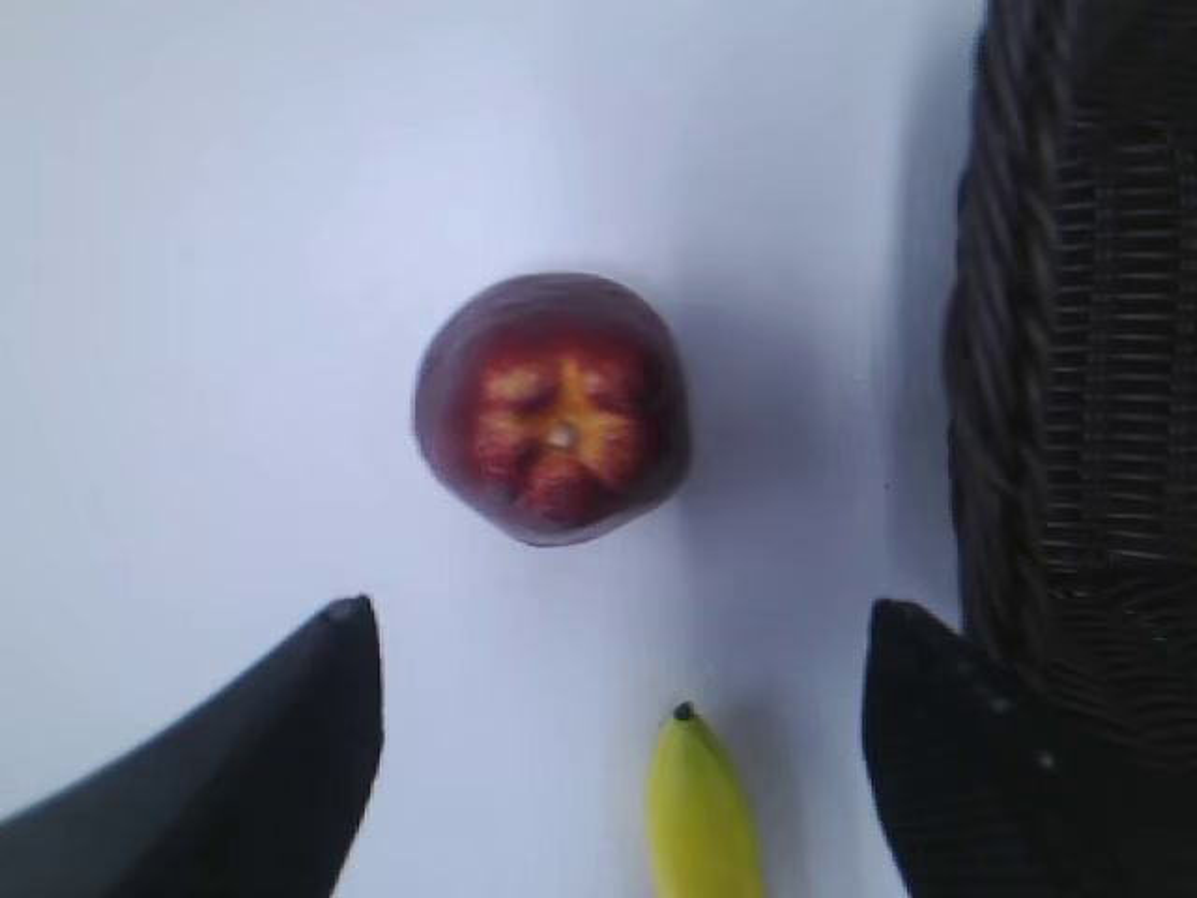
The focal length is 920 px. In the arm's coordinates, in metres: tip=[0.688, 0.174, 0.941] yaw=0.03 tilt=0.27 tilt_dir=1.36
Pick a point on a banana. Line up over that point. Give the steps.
Banana: pixel (702, 814)
Spot straight below the gripper: (591, 538)
Gap right in the picture ~ 0.032 m
Gap up in the picture ~ -0.085 m
Picture right, in the arm's axes = (cos(yaw), sin(yaw)) = (cos(0.03), sin(0.03)) = (1.000, 0.030)
Picture up, in the arm's axes = (-sin(yaw), cos(yaw)) = (-0.030, 1.000)
Move = gap right * picture right + gap up * picture up = 0.032 * (1.000, 0.030) + (-0.085) * (-0.030, 1.000) = (0.035, -0.084) m
New position = tip + move = (0.688, 0.174) + (0.035, -0.084) = (0.723, 0.090) m
Length of the move = sqrt(0.035**2 + (-0.084)**2) = 0.091 m
Lined up before the move (within 0.02 m)? 0.091 >= 0.02, so no
